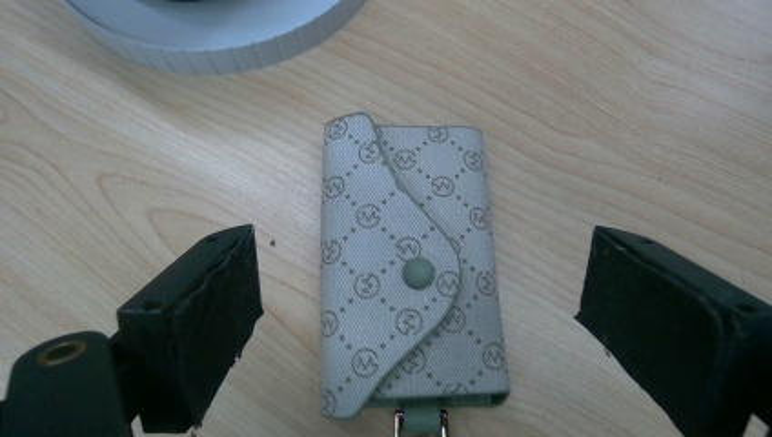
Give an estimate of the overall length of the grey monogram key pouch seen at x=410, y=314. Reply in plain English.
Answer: I'd put the grey monogram key pouch seen at x=410, y=314 at 100 mm.
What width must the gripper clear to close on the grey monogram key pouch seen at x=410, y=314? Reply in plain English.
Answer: Around 61 mm, I'd say.
